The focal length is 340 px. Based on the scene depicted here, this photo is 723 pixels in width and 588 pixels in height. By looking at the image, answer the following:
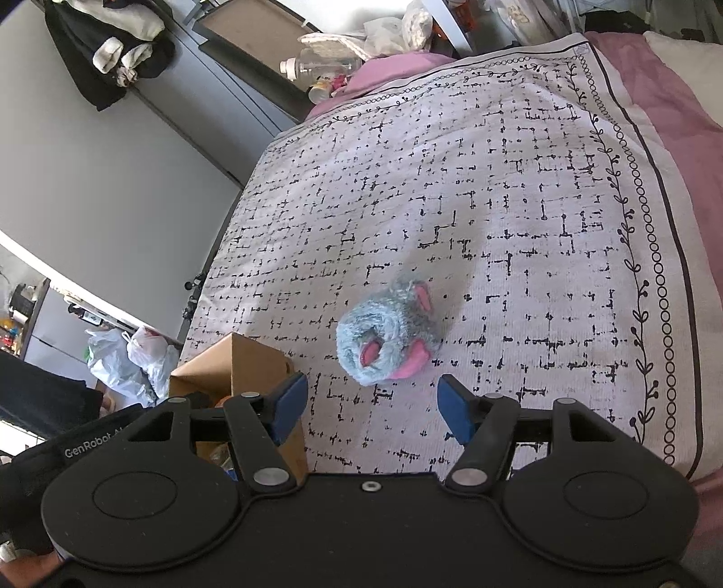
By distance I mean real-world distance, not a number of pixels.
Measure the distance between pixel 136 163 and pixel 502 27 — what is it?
154.6 cm

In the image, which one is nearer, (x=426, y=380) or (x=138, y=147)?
(x=426, y=380)

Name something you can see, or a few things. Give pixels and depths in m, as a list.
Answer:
- plush toy (389, 335): 0.265 m
- box (235, 367): 0.307 m

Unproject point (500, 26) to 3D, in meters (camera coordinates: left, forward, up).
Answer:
(-0.372, 0.680, 0.781)

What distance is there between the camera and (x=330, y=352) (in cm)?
36.6

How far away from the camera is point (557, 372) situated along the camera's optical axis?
0.233 metres

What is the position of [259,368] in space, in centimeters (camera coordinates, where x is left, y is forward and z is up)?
(11.6, 33.2, -7.3)

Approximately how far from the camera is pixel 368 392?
316 mm

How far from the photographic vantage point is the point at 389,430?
0.286 meters

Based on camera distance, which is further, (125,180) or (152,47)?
(125,180)

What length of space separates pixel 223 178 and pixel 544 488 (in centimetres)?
189.5

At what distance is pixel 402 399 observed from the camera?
0.964 ft

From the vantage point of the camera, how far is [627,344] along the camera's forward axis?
20.9cm

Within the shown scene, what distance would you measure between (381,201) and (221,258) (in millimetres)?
356

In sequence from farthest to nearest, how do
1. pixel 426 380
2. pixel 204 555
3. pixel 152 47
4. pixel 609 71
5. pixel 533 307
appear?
pixel 152 47, pixel 609 71, pixel 426 380, pixel 533 307, pixel 204 555

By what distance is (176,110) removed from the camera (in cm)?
123.9

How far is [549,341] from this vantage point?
0.814 feet

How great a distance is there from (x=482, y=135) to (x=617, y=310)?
276 mm
